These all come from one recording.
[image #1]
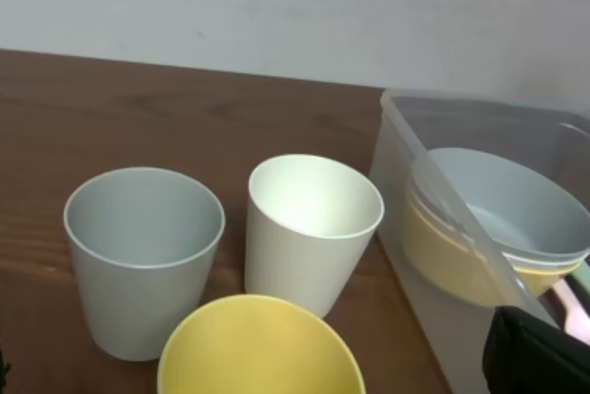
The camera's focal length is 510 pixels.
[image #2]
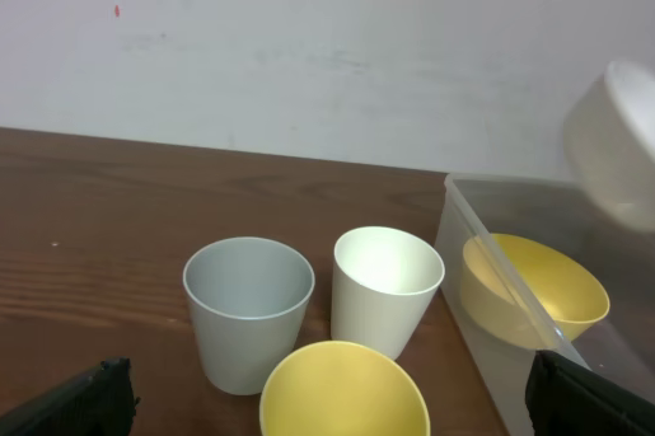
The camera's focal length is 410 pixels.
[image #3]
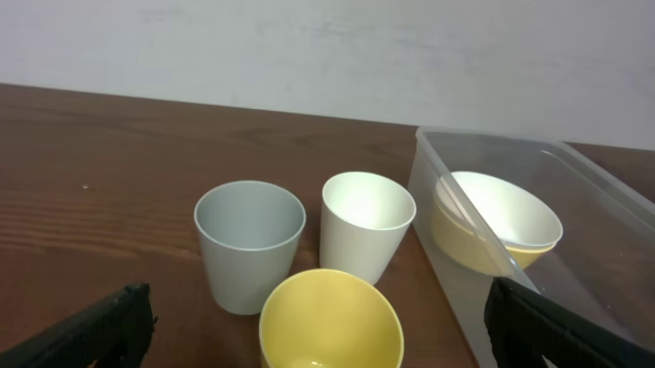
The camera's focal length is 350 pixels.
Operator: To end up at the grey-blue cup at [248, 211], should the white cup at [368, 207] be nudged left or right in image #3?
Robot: left
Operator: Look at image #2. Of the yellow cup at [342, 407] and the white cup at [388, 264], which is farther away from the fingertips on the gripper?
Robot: the white cup
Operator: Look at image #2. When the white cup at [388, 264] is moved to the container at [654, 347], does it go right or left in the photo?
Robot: right
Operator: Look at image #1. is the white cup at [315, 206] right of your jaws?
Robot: yes
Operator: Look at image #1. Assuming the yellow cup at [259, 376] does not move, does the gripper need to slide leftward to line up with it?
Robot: no
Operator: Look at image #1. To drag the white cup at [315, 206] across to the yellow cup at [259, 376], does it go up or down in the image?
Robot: down
